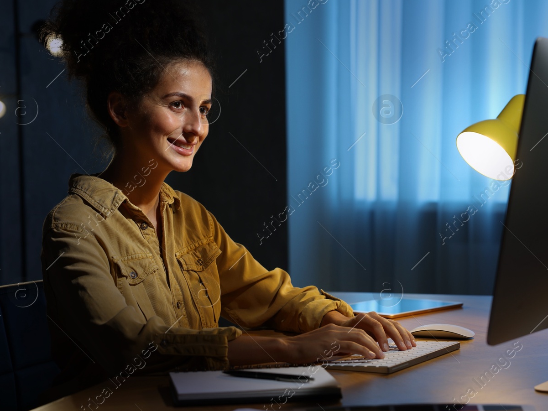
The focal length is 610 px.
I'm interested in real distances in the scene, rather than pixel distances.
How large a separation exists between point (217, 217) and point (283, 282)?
2.22 meters

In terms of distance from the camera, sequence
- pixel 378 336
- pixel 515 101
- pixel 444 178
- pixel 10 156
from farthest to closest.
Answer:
pixel 444 178 > pixel 10 156 > pixel 515 101 > pixel 378 336

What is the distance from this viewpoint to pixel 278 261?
339 centimetres

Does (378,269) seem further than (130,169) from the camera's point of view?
Yes

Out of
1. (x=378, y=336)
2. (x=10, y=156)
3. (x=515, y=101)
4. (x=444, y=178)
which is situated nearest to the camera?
(x=378, y=336)

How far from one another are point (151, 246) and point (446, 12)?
2096mm

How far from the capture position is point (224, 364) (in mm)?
939

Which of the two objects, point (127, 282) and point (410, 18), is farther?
point (410, 18)

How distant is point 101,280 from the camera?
993 mm

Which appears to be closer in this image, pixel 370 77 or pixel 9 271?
pixel 9 271

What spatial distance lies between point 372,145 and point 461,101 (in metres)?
0.47

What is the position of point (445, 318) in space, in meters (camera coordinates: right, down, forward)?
(0.37, 0.25, 1.32)

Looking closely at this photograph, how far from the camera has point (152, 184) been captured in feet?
4.34

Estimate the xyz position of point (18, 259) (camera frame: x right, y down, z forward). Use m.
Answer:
(-1.01, 0.22, 2.46)

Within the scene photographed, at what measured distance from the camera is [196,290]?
1332 mm

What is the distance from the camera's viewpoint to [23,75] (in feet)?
7.95

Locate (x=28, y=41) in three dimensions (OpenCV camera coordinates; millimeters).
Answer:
(-977, -653, 2455)

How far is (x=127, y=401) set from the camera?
0.80m

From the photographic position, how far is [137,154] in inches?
51.8

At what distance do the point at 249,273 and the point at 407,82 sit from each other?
5.89 ft

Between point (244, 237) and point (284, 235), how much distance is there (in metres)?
0.26

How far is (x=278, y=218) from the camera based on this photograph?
335cm

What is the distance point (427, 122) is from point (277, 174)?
91 cm
